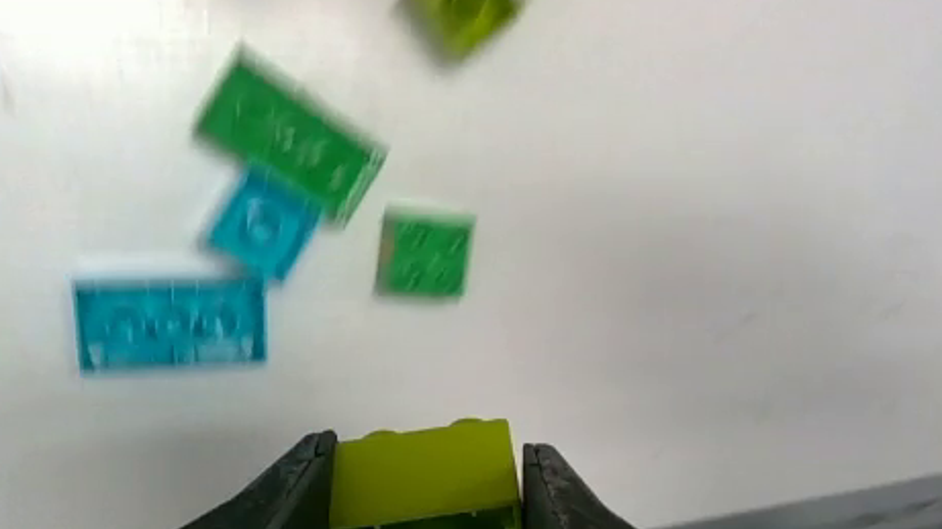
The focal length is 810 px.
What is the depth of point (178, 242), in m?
0.295
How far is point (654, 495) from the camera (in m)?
0.406
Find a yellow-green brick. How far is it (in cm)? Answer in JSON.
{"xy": [428, 499], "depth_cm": 13.7}
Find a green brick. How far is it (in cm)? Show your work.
Position in the image: (260, 117)
Edge pixels: (215, 90), (368, 187)
Apparent span = sqrt((368 - 215)**2 + (187 - 90)**2) = 181 px
Real span ~ 6.3 cm
Depth = focal length * real span / apparent span = 810 * 6.3 / 181 = 28.2 cm
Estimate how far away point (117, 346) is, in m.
0.286
